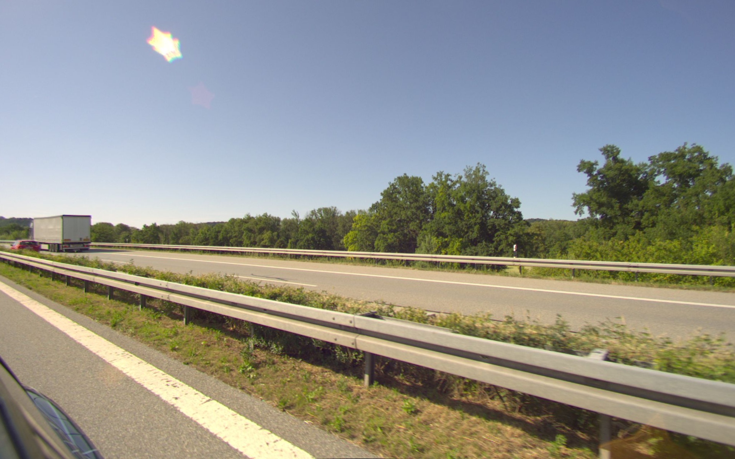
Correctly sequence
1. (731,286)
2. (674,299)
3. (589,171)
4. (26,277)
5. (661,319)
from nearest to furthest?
(661,319) → (674,299) → (731,286) → (26,277) → (589,171)

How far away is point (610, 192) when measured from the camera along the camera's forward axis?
5397cm

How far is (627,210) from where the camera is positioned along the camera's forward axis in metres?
52.8

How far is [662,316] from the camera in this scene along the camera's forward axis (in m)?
7.97

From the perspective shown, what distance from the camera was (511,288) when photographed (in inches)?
480

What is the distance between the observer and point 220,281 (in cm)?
1505

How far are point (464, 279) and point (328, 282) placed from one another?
524cm

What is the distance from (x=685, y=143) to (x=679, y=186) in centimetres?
692

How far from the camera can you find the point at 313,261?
79.2 ft

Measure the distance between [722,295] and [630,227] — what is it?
47028 millimetres

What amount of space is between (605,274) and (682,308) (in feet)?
25.4

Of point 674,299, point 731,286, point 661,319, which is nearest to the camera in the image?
point 661,319

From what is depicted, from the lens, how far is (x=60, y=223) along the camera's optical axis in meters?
40.6

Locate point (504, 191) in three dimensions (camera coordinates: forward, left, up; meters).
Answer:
(78.36, -29.21, 7.37)

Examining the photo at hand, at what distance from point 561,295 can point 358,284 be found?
653 cm

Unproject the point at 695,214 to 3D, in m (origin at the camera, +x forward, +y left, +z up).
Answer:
(38.03, -33.20, 1.29)

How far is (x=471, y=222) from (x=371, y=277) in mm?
61784

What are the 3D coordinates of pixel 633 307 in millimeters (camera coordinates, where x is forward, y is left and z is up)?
(8870, -6318, -1795)

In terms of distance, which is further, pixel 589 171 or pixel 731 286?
pixel 589 171

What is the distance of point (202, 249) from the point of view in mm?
34970

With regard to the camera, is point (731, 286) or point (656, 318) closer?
point (656, 318)

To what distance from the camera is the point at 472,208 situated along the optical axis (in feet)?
247

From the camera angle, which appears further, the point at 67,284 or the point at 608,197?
the point at 608,197
